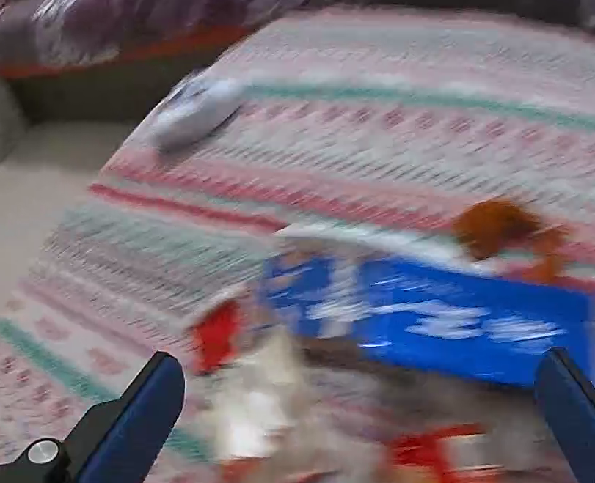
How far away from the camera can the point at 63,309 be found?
0.327 m

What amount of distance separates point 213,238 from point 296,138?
0.371 ft

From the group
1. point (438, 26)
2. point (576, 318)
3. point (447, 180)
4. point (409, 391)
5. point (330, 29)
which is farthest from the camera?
point (330, 29)

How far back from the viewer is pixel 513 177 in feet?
0.957

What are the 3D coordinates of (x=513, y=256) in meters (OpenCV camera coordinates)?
(0.130, 0.010, 0.251)

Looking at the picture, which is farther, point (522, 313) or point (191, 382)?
point (191, 382)

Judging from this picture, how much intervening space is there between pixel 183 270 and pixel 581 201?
0.284 metres

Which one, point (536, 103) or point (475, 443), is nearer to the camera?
point (475, 443)

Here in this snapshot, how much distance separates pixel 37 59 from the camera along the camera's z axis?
0.892 m

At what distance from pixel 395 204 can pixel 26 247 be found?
2.737 ft

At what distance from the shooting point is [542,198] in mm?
275

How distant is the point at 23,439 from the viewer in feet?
0.870

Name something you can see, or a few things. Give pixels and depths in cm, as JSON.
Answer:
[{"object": "blue carton", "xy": [465, 327], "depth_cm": 17.7}]

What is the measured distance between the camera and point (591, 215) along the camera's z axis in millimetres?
255

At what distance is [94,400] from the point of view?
271 mm

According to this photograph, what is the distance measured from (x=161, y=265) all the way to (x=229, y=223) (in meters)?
0.060

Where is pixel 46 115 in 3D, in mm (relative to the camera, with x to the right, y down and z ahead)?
(-743, -356, 1136)

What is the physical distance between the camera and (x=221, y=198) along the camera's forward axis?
353 millimetres
